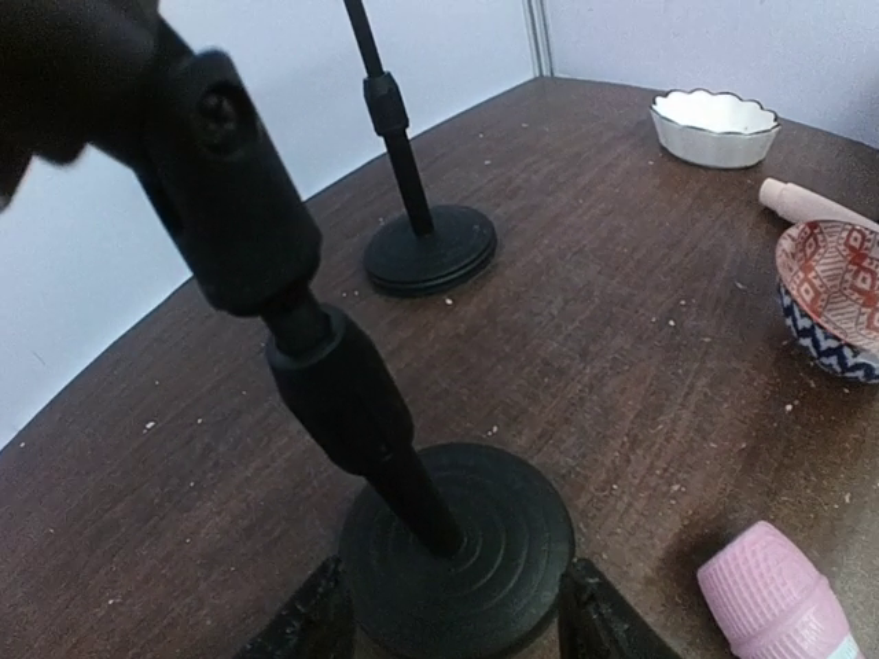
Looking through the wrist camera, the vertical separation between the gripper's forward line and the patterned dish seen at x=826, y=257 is four centimetres up.
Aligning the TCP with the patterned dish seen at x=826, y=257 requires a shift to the right.
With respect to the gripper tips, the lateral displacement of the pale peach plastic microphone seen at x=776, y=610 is eleven centimetres to the right.
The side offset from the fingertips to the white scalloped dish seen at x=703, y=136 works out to twenty-three centimetres to the right.
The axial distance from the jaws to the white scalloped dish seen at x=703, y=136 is thirty-five centimetres.
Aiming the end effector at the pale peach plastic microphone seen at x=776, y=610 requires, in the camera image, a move down.
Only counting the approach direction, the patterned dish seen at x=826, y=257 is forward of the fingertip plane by seventeen centimetres.
